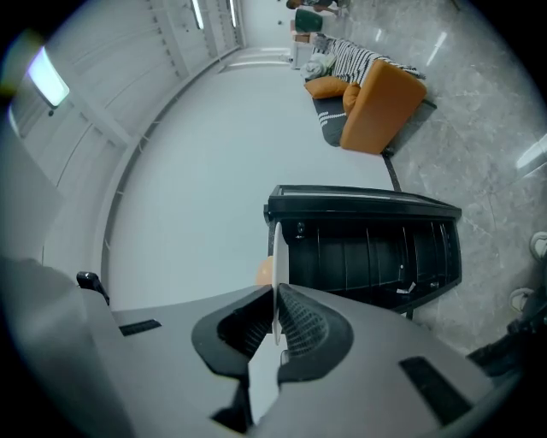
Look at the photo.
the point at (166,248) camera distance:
0.801 meters
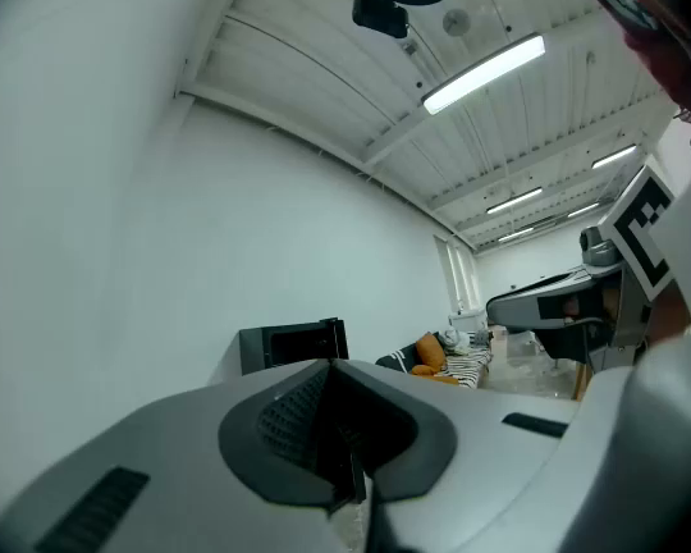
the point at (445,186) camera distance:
3.090 meters
